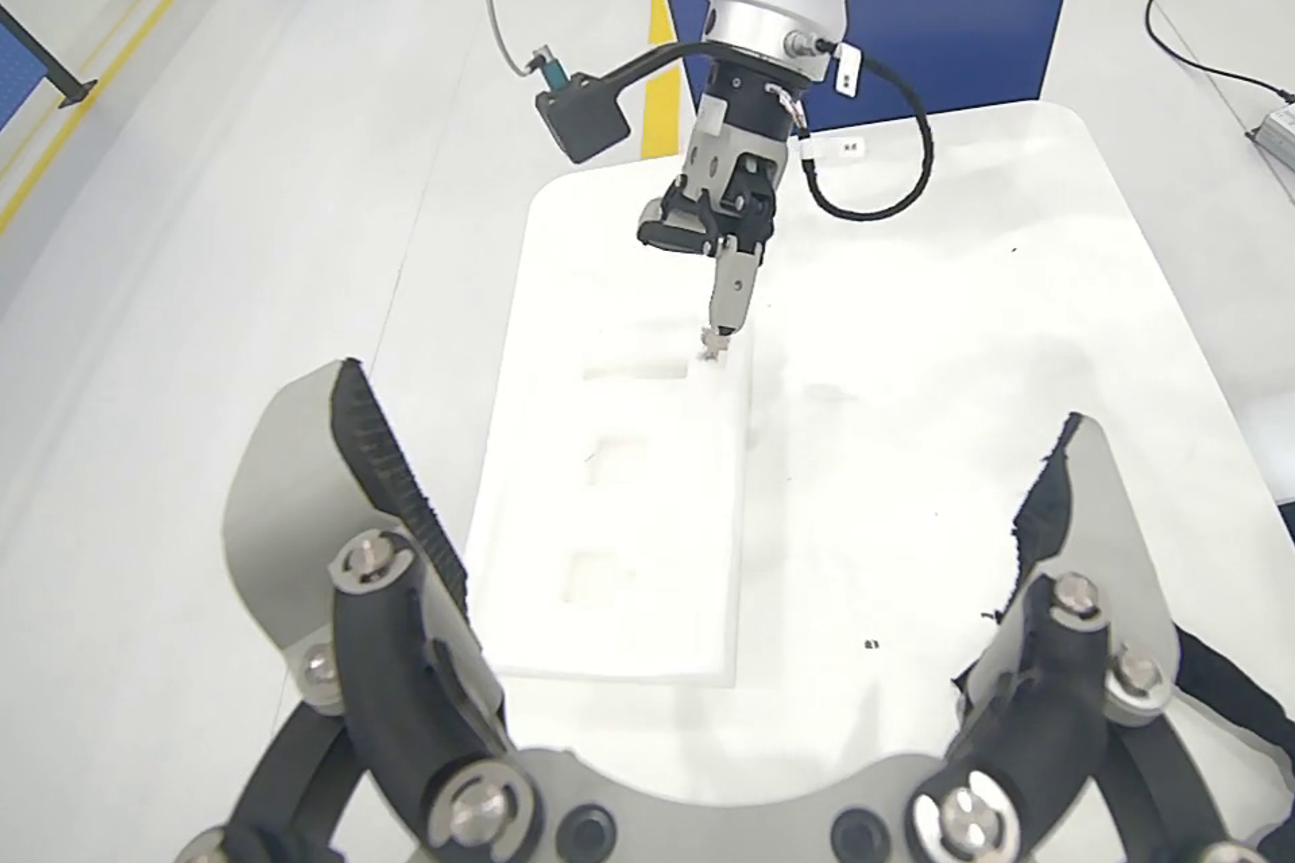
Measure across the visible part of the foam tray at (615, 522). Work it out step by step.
True size ~ 21.5 cm
Edges: (495, 407), (746, 431)
Size in the image = sqrt((746 - 495)**2 + (431 - 407)**2) = 252 px
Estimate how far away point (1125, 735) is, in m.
0.078
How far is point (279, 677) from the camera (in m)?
1.135
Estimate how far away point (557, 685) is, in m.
0.450
